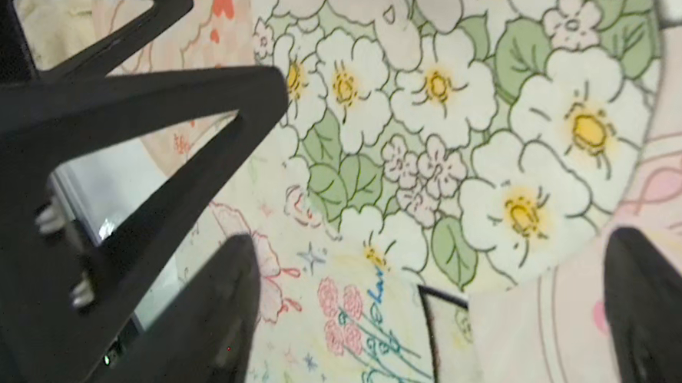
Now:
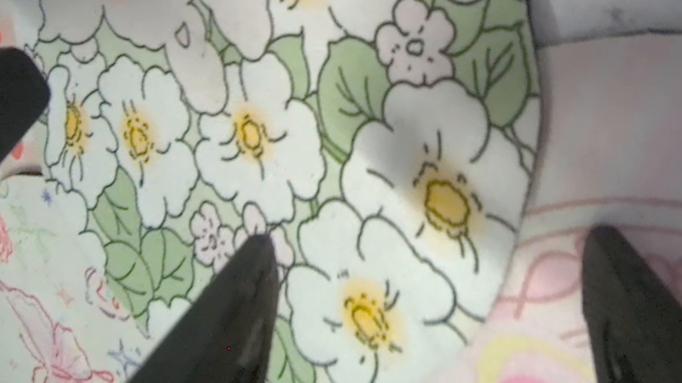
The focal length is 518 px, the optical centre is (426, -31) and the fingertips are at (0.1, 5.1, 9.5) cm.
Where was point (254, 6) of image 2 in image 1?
out of view
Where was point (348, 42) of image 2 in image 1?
[521, 21]
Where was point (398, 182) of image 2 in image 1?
[553, 117]
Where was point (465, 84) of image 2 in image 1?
[608, 50]
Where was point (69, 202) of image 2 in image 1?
[283, 134]
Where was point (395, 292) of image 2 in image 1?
[545, 195]
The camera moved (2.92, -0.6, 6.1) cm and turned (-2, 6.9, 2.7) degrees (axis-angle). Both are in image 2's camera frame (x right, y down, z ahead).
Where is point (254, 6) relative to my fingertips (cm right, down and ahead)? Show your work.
Same point in image 1: out of view, so can't triangulate
Depth ≈ 13.1 cm
Right of the camera = (x - centre x) * depth / focal length = (254 - 426) * 13.1 / 518 = -4.3 cm
Down from the camera = (y - centre y) * depth / focal length = (6 - (-31)) * 13.1 / 518 = 0.9 cm
From the fingertips = (right, down, depth) - fingertips = (-4.3, 0.9, 13.1) - (0.1, 5.1, 9.5) = (-4.4, -4.2, 3.6) cm
Would closing now pinch that exact spot? no
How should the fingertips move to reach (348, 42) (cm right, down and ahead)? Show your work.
Same point in image 1: (521, 21)
Lens distortion: small
With the camera's turn undone = (521, 21) rotated by (2, -6.9, -2.7) degrees = (459, -1)
Disparity in x = 459 - 348 = 111 px
Pixels from centre = 459 - 426 = 33 px
Depth = (focal length * move right - pixels from centre * move ahead) / disparity = (518 * 2.92 - 33 * 6.1) / 111 = (1512.56 - 201.3) / 111 = 1311.26 / 111 = 11.8 cm
Right of the camera = (x - centre x) * depth / focal length = (348 - 426) * 11.8 / 518 = -1.8 cm
Down from the camera = (y - centre y) * depth / focal length = (42 - (-31)) * 11.8 / 518 = 1.7 cm
From the fingertips = (right, down, depth) - fingertips = (-1.8, 1.7, 11.8) - (0.1, 5.1, 9.5) = (-1.9, -3.4, 2.3) cm
Would closing now pinch that exact spot? no
